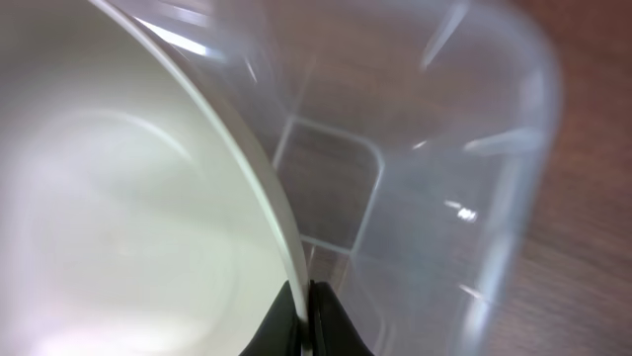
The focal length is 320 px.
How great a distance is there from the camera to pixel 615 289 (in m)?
0.215

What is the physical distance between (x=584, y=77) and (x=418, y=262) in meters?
0.177

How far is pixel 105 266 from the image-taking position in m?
0.148

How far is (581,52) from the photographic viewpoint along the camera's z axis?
227 mm

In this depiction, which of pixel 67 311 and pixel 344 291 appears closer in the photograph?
pixel 67 311

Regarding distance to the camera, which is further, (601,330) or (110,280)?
(601,330)

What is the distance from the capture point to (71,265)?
150 mm

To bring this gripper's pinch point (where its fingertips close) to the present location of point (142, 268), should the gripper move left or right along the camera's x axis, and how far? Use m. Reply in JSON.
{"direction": "left", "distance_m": 0.076}

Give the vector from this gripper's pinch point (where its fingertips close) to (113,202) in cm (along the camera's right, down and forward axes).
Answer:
(-8.7, -2.4, 4.4)

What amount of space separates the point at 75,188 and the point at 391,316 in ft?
0.647

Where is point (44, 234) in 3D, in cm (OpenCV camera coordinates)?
(-12.6, 2.7, 14.9)

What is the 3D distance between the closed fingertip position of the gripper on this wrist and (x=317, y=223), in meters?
0.125

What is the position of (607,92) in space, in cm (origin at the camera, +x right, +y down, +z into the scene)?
(20.9, -6.0, 22.5)

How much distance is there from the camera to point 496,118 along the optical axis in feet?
0.738

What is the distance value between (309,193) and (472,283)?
0.127 meters

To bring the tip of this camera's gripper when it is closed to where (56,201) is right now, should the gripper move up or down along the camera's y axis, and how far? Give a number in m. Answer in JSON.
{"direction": "up", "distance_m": 0.024}

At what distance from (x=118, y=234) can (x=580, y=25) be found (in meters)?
0.322

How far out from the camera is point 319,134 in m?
0.224

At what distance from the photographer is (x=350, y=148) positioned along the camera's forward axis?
8.80 inches

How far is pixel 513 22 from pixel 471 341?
0.227 meters

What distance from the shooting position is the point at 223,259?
0.417 feet

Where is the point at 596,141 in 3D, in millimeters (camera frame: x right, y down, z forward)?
(199, -25, 222)

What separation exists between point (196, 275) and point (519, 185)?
0.215m

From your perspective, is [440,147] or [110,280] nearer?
[110,280]

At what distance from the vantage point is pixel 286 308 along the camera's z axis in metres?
0.073
